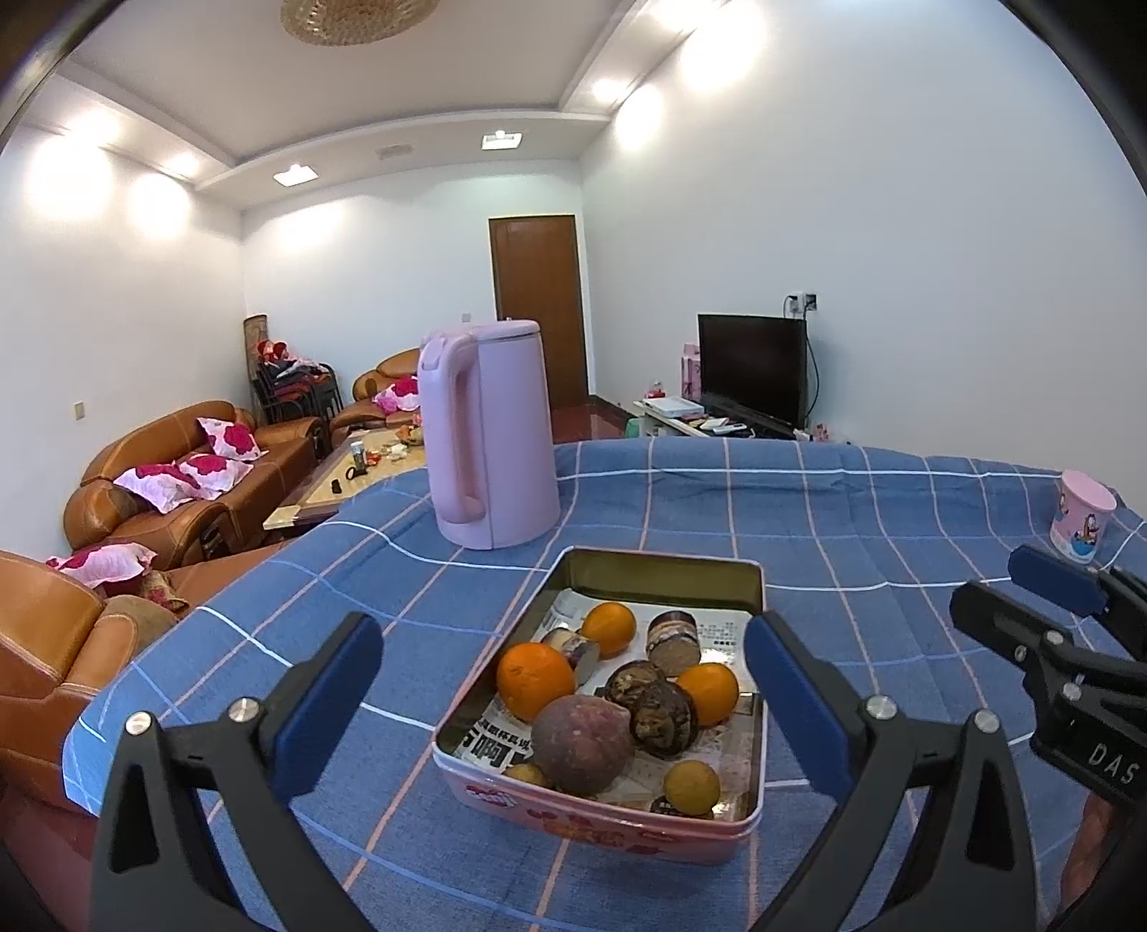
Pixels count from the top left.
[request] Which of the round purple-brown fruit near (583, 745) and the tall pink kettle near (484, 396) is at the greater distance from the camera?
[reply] the tall pink kettle
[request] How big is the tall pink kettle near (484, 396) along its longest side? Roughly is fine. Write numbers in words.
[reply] eight inches
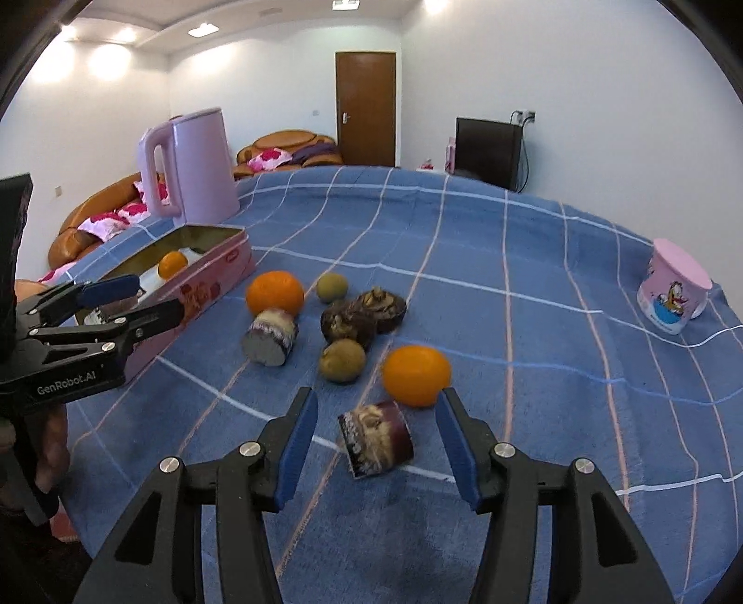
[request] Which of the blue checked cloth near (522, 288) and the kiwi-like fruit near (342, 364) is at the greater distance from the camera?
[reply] the blue checked cloth
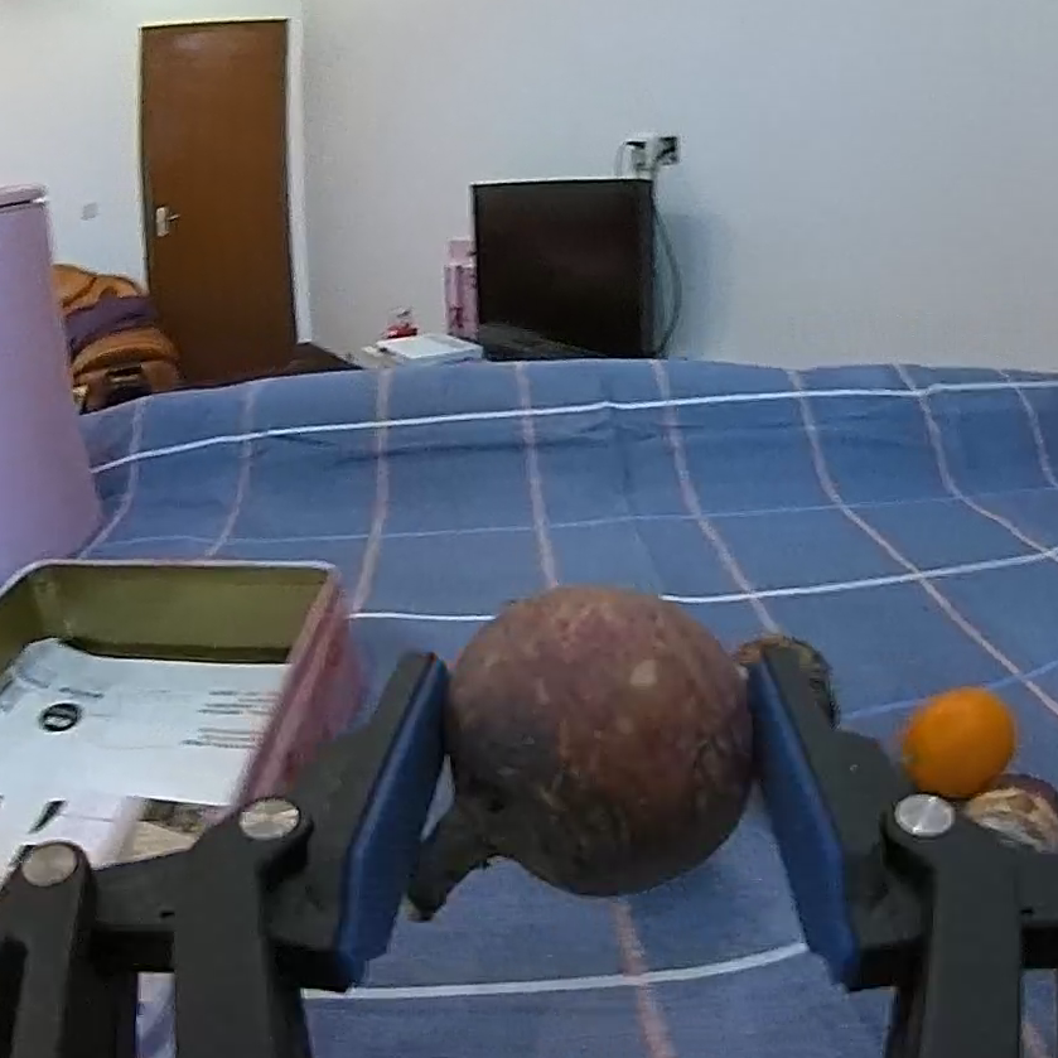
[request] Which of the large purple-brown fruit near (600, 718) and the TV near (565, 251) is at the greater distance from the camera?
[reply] the TV
